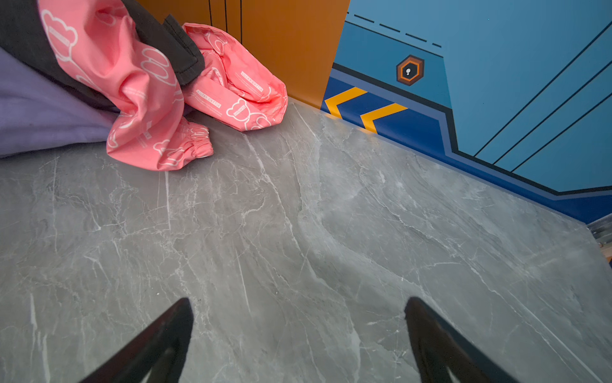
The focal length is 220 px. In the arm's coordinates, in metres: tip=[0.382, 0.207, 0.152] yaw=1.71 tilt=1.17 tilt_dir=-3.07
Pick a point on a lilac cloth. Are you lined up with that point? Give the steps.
Lilac cloth: at (45, 118)
Spot straight below the gripper: (271, 345)
Gap right in the picture: about -0.275 m
Gap up in the picture: about 0.190 m
Picture right, in the arm's axes = (cos(yaw), sin(yaw)) = (cos(1.71), sin(1.71)) = (-0.139, 0.990)
Picture up, in the arm's axes = (-sin(yaw), cos(yaw)) = (-0.990, -0.139)
Move = gap right * picture right + gap up * picture up = -0.275 * (-0.139, 0.990) + 0.190 * (-0.990, -0.139) = (-0.150, -0.299) m
Target = tip + move = (0.382, 0.207) + (-0.150, -0.299) = (0.232, -0.092) m
Distance to move = sqrt((-0.150)^2 + (-0.299)^2) = 0.335 m
Lined up (within 0.02 m)? 0.335 >= 0.02, so no
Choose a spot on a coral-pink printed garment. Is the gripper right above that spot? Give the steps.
Coral-pink printed garment: at (236, 92)
Spot straight below the gripper: (271, 345)
Gap right in the picture: about -0.083 m
Gap up in the picture: about 0.308 m
Picture right, in the arm's axes = (cos(yaw), sin(yaw)) = (cos(1.71), sin(1.71)) = (-0.139, 0.990)
Picture up, in the arm's axes = (-sin(yaw), cos(yaw)) = (-0.990, -0.139)
Move = gap right * picture right + gap up * picture up = -0.083 * (-0.139, 0.990) + 0.308 * (-0.990, -0.139) = (-0.293, -0.125) m
Target = tip + move = (0.382, 0.207) + (-0.293, -0.125) = (0.089, 0.082) m
Distance to move = sqrt((-0.293)^2 + (-0.125)^2) = 0.319 m
Lined up (within 0.02 m)? 0.319 >= 0.02, so no
